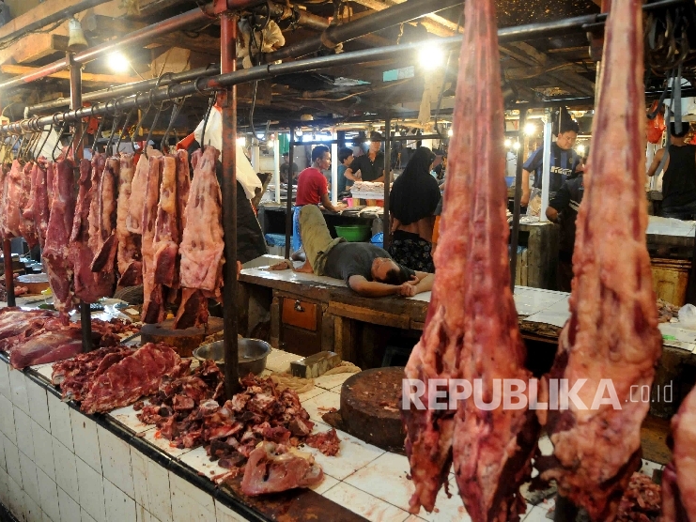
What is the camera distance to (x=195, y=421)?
290 centimetres

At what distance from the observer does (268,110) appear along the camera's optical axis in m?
8.95

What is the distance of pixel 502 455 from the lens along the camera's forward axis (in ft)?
4.79

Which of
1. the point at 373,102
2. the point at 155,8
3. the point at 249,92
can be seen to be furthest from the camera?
the point at 373,102

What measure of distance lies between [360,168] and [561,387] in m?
14.0

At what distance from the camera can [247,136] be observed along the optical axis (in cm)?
1573

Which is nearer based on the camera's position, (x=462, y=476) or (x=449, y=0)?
(x=462, y=476)

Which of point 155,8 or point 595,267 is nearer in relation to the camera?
point 595,267

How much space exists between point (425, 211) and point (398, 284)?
211cm

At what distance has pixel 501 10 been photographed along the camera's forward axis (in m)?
3.90

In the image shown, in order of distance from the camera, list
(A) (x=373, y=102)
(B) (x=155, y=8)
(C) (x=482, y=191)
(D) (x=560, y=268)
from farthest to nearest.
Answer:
(D) (x=560, y=268), (A) (x=373, y=102), (B) (x=155, y=8), (C) (x=482, y=191)

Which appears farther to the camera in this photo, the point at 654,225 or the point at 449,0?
the point at 654,225

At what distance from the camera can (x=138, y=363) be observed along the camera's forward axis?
3.52 meters

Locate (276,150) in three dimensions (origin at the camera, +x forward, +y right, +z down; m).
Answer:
(14.12, -1.93, -2.98)

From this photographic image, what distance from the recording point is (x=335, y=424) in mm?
2959

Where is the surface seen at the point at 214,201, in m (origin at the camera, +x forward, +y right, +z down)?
(2.93, -0.75, -0.33)

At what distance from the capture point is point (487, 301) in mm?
1487

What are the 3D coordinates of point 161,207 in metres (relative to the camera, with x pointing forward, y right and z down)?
(3.16, -1.13, -0.33)

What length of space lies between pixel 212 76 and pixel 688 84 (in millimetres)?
4393

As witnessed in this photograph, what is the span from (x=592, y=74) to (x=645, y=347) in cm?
534

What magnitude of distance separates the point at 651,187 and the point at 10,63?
13785 millimetres

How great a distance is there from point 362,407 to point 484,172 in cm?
169

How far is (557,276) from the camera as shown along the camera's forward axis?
9988mm
